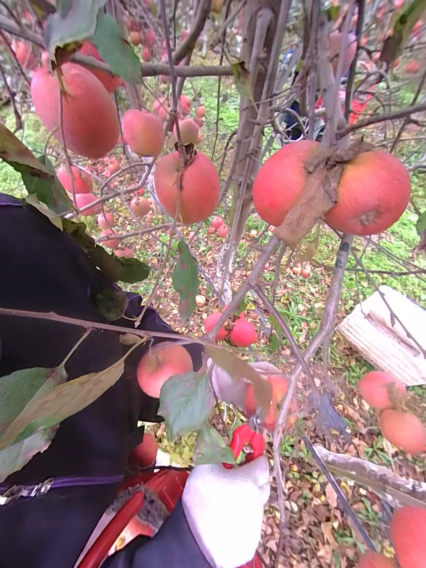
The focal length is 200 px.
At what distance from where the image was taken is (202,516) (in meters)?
0.197

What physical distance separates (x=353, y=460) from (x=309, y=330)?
73.4 cm

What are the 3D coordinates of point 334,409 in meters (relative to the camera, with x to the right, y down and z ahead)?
(0.677, 0.701, 1.116)

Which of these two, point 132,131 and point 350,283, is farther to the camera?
point 350,283

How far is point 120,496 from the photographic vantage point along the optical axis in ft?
0.995

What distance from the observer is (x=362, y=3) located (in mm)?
281

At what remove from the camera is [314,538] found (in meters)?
0.858

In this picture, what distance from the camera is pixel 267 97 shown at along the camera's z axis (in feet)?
1.489

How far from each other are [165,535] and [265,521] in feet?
3.588

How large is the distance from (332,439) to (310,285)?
1003mm

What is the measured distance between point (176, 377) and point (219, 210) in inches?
82.66

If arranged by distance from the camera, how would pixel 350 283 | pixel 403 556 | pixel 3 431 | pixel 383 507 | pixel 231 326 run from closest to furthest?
pixel 3 431
pixel 403 556
pixel 231 326
pixel 383 507
pixel 350 283

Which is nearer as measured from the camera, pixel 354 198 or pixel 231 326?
pixel 354 198

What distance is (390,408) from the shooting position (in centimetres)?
39.9

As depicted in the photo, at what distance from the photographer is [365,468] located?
67.3 cm

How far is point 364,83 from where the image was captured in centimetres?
48.2

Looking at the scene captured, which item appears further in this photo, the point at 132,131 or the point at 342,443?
the point at 342,443

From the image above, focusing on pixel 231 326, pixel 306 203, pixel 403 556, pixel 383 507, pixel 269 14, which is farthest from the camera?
pixel 383 507

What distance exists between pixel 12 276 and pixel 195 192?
185 mm

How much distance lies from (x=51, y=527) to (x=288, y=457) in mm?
1208

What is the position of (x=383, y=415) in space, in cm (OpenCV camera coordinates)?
(33.1, 25.6, 39.0)

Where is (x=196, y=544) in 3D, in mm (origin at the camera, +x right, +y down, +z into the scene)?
(-15, 235, 181)

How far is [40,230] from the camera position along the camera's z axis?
0.590ft
